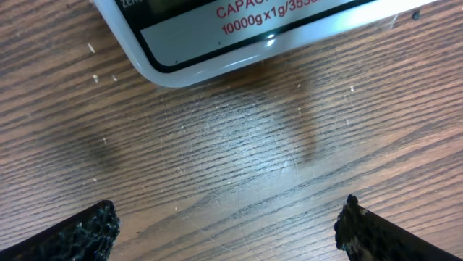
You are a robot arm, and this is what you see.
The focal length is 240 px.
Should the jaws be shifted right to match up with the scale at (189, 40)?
no

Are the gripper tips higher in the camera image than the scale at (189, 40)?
no

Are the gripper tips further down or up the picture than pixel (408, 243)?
up

